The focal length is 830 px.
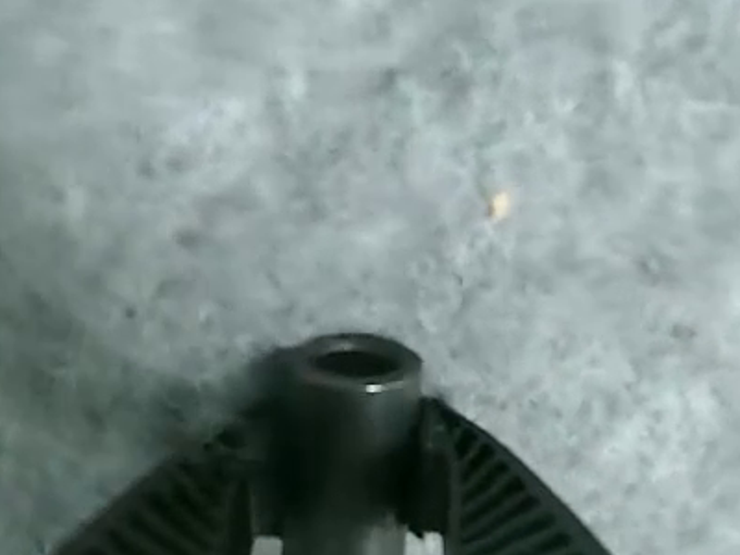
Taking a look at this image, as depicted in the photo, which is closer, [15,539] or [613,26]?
[613,26]

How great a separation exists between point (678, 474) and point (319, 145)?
6.1 cm

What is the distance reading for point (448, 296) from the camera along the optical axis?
101mm

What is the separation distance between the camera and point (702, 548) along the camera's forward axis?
11.0 cm

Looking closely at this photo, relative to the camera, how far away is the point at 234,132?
9.6cm

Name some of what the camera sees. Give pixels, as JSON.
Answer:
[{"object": "sleeve", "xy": [348, 457]}]

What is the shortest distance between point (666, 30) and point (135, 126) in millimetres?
60

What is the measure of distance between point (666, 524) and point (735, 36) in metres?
0.06

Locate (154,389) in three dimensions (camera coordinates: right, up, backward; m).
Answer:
(-0.028, -0.015, -0.109)

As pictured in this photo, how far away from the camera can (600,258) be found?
9.7 centimetres

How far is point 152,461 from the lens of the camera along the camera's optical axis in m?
0.11

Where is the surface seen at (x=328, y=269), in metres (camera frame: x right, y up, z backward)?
(-0.005, 0.001, -0.101)

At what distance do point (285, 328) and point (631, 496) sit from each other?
5.0 cm

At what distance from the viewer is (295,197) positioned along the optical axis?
0.322 ft

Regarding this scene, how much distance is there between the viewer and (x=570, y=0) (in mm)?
88

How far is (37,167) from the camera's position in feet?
0.33
